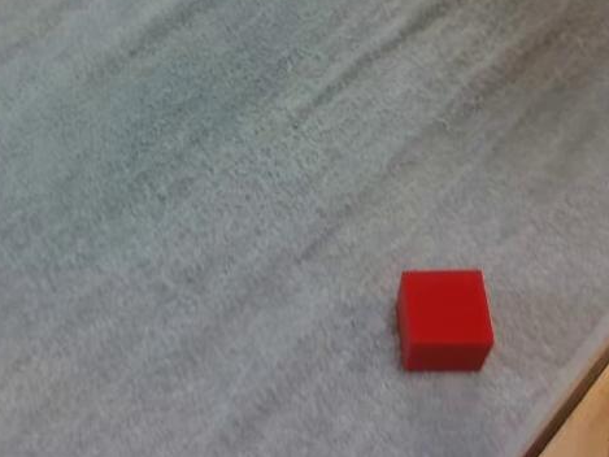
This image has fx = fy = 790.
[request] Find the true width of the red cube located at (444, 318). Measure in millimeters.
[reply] 44 mm.
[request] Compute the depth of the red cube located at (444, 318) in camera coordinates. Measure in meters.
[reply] 0.37 m.
